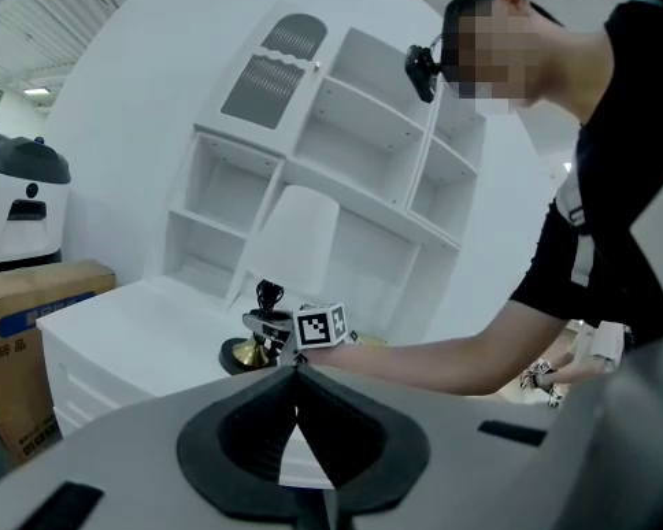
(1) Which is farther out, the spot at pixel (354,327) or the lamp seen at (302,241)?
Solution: the spot at pixel (354,327)
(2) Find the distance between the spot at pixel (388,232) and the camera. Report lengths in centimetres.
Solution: 98.0 cm
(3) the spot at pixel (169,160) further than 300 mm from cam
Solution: yep
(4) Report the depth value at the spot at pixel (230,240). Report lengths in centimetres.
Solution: 77.5 cm
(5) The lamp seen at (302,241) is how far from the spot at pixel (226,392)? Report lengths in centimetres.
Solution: 28.3 cm
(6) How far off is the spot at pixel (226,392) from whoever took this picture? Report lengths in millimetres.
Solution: 70 mm
